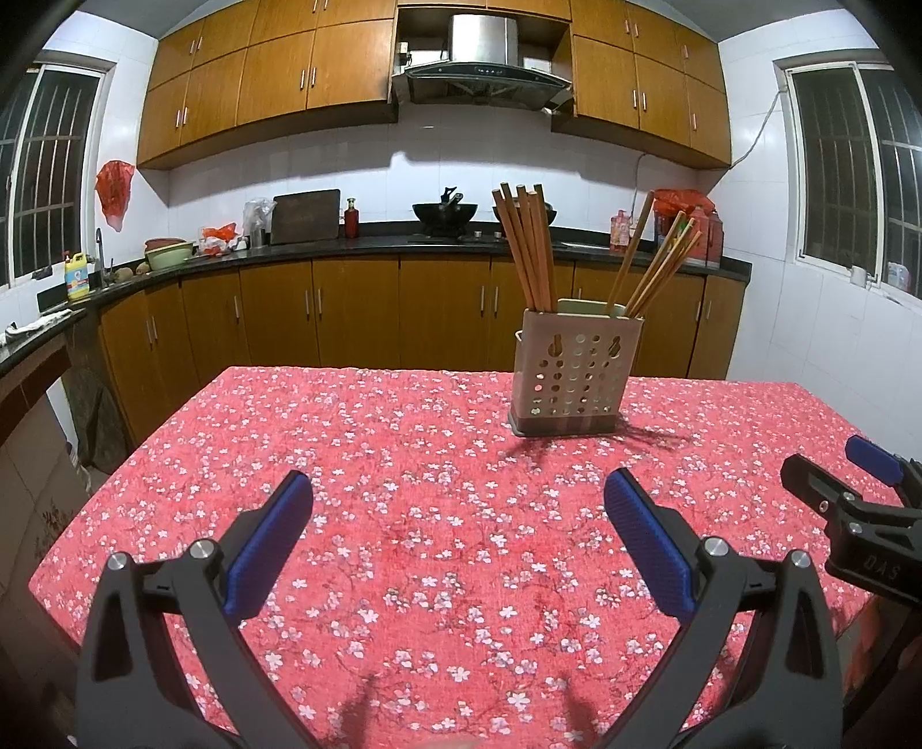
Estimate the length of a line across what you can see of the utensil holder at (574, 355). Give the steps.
Real size ≈ 15.7 cm
Opposite edges: (569, 435), (581, 300)
Apparent size = sqrt((581 - 569)^2 + (435 - 300)^2) = 136 px
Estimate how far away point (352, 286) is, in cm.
140.9
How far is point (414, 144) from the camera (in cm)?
165.9
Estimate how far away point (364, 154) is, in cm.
165.7
